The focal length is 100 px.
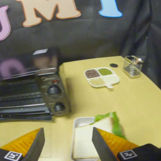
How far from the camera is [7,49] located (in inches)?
23.23

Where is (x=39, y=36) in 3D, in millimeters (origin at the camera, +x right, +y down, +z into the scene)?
(-256, -337, 585)

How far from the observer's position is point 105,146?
0.277ft

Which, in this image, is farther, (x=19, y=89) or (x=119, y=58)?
(x=119, y=58)

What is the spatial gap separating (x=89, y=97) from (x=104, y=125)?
0.728ft

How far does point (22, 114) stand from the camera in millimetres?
308

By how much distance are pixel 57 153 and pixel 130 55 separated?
907 millimetres

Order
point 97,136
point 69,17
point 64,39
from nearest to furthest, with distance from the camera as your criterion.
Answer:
point 97,136, point 69,17, point 64,39

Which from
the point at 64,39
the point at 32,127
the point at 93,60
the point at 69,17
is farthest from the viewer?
the point at 93,60

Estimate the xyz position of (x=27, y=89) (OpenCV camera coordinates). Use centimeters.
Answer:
(-22.7, 4.1, 40.5)

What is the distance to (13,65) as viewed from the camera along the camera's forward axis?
11.26 inches

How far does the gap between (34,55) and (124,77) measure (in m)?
0.46

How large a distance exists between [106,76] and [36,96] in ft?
1.15

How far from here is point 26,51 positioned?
24.93 inches

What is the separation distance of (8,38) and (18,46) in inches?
4.38

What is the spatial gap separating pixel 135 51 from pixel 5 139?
3.562 ft

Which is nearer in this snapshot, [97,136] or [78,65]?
[97,136]

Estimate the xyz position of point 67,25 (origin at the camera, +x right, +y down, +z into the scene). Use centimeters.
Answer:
(-7.1, -40.1, 57.0)

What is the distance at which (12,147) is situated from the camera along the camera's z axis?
0.07 m

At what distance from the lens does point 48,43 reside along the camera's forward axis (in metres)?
0.63

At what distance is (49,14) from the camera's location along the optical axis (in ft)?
1.62

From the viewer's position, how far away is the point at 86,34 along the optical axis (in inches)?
24.78

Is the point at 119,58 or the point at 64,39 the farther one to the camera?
the point at 119,58
